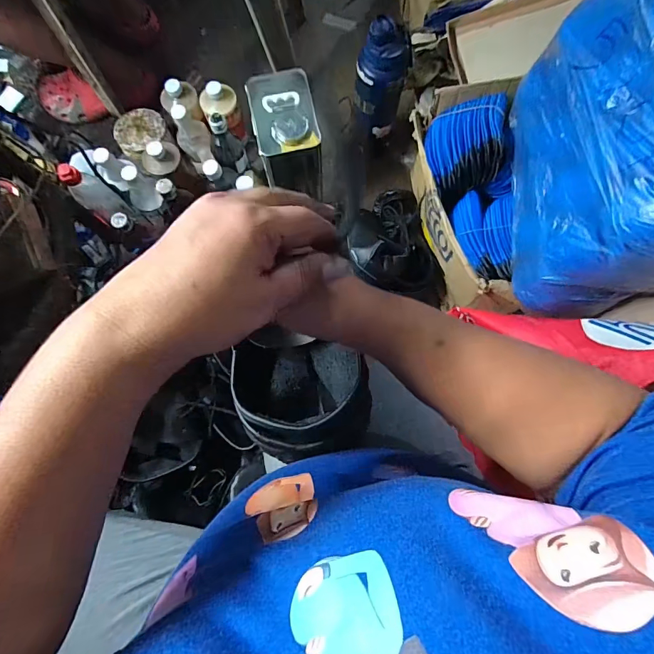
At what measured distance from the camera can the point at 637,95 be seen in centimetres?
42.9

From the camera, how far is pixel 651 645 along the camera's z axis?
12.4cm

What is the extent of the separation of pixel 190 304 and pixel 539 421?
212 millimetres

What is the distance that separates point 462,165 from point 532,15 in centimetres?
38.2

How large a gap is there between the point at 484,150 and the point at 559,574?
621 millimetres

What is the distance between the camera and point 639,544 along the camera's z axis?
142 mm

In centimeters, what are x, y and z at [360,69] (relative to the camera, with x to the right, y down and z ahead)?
(5.8, -44.9, 69.1)

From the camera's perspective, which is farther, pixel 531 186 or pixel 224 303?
pixel 531 186

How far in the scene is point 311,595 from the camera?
0.185 metres

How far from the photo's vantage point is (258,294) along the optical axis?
20.1 centimetres

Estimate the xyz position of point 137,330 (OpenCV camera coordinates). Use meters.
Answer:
(-0.082, 0.001, 0.172)

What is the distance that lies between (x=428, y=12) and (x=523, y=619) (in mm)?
952

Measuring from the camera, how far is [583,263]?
49.4cm

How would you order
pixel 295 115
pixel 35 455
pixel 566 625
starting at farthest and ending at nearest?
pixel 295 115 → pixel 35 455 → pixel 566 625

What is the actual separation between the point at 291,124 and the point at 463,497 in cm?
65.8

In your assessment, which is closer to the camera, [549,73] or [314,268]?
[314,268]

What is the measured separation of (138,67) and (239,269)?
1029mm

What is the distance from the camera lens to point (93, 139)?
955 millimetres

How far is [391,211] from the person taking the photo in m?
0.789

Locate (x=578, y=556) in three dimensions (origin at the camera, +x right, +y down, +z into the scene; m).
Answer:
(0.095, 0.087, 0.150)

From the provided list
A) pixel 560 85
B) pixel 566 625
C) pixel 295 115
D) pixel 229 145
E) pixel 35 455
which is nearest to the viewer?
pixel 566 625

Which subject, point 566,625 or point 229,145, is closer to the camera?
point 566,625

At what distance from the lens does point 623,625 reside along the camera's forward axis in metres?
0.131
